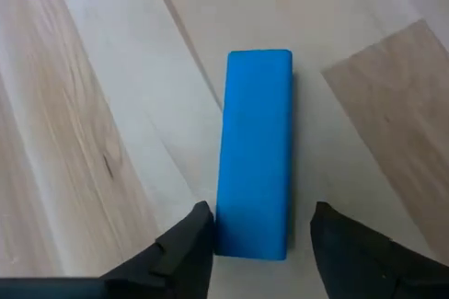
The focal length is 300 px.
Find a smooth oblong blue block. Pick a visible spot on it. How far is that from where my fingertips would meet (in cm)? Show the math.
Where the fingertips would meet: pixel (261, 219), depth: about 11.0 cm
Smooth oblong blue block: pixel (255, 150), depth: about 10.4 cm
Forward = object depth - fingertip depth = 10.4 - 11.0 = -0.6 cm
Right of the fingertips: about -0.3 cm
Down from the fingertips: about -2.5 cm
Total distance = sqrt(forward^2 + right^2 + down^2) = sqrt((-0.6)^2 + (-0.3)^2 + (-2.5)^2) = 2.6 cm
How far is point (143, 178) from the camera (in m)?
0.124
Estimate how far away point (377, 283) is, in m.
0.064
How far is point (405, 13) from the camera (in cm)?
12.0
